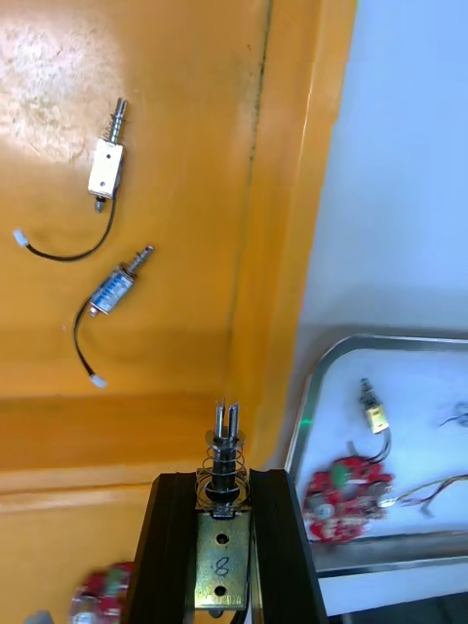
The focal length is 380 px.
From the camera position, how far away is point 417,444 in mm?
361

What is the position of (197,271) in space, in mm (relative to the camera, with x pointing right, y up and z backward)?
(-18, 21, -260)

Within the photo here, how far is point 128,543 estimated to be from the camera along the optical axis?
13.16 inches

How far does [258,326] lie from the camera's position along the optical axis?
23.0 centimetres

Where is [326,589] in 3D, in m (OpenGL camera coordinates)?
(0.113, -0.320, -0.422)

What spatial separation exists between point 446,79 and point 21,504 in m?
0.375

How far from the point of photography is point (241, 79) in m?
0.224

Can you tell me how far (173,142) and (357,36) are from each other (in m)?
0.129

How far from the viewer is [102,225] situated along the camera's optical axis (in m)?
0.238

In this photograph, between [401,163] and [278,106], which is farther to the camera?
[401,163]

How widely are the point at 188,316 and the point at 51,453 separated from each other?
0.396 feet

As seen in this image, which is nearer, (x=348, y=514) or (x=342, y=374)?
(x=342, y=374)

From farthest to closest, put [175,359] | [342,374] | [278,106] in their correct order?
[342,374], [175,359], [278,106]

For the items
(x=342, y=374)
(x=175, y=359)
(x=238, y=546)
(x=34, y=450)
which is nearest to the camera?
(x=238, y=546)

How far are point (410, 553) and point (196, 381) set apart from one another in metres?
0.308

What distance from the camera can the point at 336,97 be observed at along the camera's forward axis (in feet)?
0.572

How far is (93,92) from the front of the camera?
0.211 m

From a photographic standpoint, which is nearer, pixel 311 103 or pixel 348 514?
pixel 311 103

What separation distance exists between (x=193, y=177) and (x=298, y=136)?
79 mm

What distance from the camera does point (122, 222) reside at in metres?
0.239

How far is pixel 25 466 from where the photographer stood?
218 millimetres

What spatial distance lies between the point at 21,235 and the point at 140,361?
0.115 m

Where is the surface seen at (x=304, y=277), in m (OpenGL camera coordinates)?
(0.043, 0.013, -0.204)
